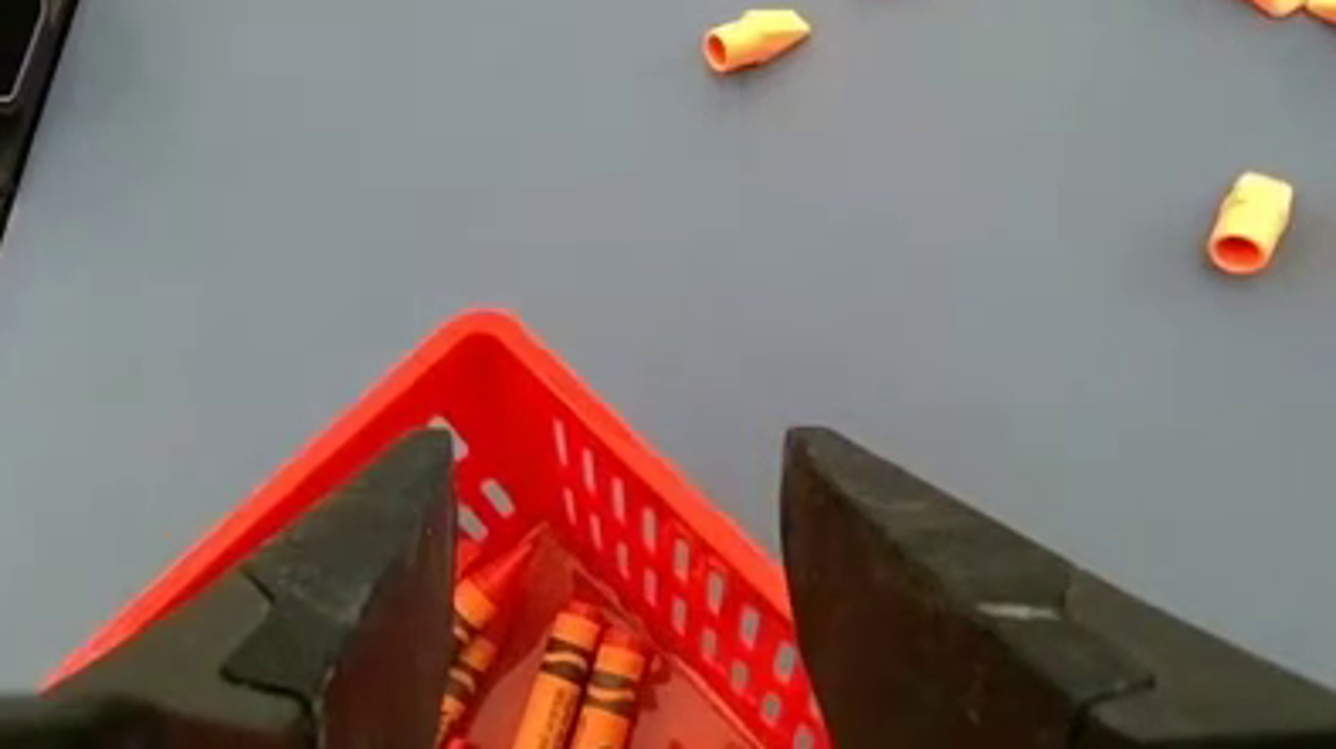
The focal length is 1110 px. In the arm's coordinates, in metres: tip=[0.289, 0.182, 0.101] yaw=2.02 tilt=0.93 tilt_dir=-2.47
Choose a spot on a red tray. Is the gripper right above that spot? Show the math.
Red tray: pixel (608, 530)
Going straight down, the gripper lands at: (726, 664)
Error right in the image ≈ -0.018 m
Error up in the image ≈ 0.023 m
Image right, in the arm's axes = (cos(yaw), sin(yaw)) = (cos(2.02), sin(2.02)) = (-0.434, 0.901)
Image up, in the arm's axes = (-sin(yaw), cos(yaw)) = (-0.901, -0.434)
Move = error right × image right + error up × image up = -0.018 × (-0.434, 0.901) + 0.023 × (-0.901, -0.434) = (-0.013, -0.026) m
Goal = tip + move = (0.289, 0.182) + (-0.013, -0.026) = (0.276, 0.156) m
Distance to move = √((-0.013)² + (-0.026)²) = 0.029 m
Lined up (within 0.02 m)? 0.029 ≥ 0.02, so no
